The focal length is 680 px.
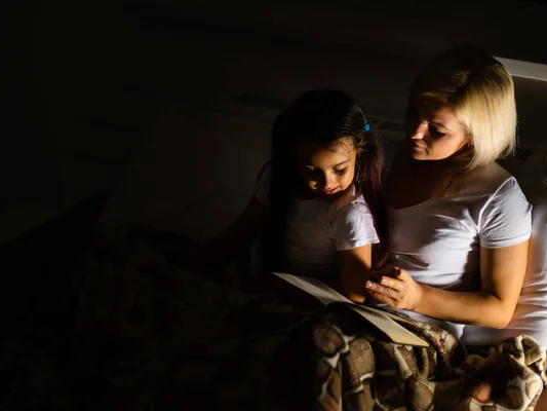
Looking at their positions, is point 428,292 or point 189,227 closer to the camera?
point 428,292

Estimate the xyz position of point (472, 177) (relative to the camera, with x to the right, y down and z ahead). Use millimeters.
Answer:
(362, -51, 1244)

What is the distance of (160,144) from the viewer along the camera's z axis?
1757mm

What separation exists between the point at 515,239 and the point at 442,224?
129 mm

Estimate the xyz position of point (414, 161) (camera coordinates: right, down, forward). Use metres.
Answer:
(0.28, -0.09, 1.34)

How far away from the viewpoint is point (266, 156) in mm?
1672

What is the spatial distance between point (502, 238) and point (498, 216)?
0.04 m

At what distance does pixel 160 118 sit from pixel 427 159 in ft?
2.59

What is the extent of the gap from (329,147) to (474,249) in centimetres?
34

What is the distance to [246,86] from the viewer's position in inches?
73.5

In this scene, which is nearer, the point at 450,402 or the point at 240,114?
the point at 450,402

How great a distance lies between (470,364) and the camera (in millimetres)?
1211

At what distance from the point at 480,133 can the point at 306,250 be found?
40cm

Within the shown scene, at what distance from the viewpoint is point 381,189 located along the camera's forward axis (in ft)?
4.34

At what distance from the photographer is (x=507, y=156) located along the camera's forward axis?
1370 mm

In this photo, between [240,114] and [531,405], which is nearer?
[531,405]

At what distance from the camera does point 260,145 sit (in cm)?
168

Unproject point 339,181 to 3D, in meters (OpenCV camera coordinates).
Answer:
(0.12, -0.04, 1.23)

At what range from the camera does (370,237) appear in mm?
1249

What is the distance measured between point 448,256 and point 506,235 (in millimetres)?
115

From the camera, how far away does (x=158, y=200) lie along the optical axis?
170 centimetres
